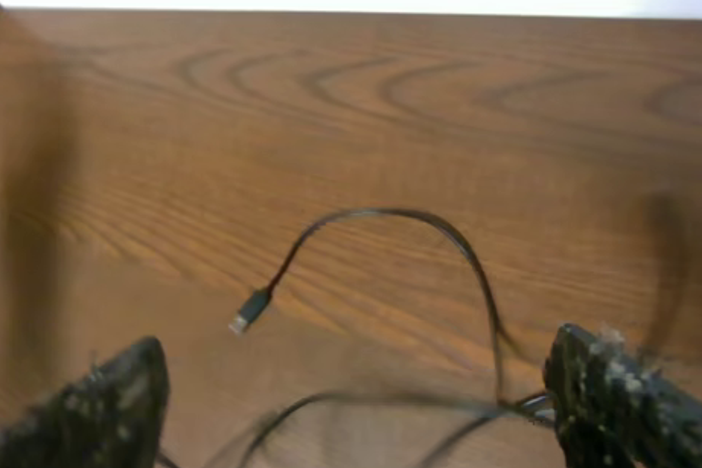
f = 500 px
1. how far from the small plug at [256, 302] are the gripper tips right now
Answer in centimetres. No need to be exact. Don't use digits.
thirty-six centimetres
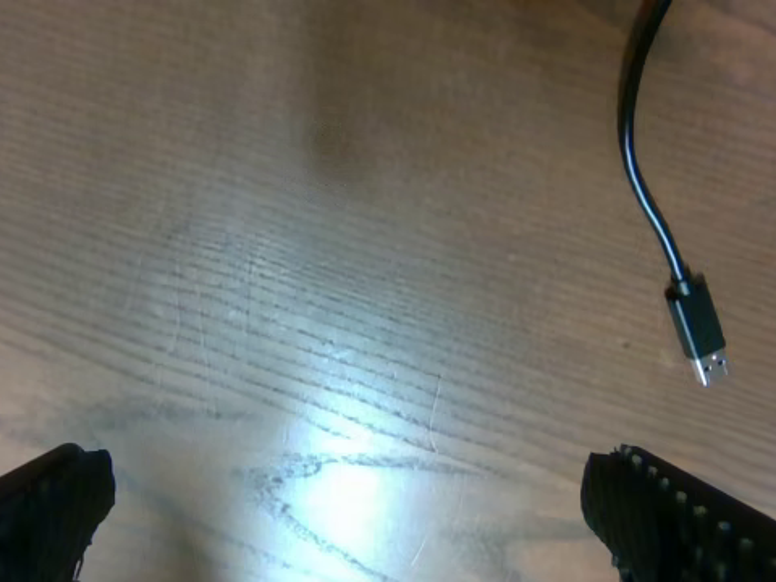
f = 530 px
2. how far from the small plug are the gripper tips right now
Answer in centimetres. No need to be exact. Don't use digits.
nineteen centimetres
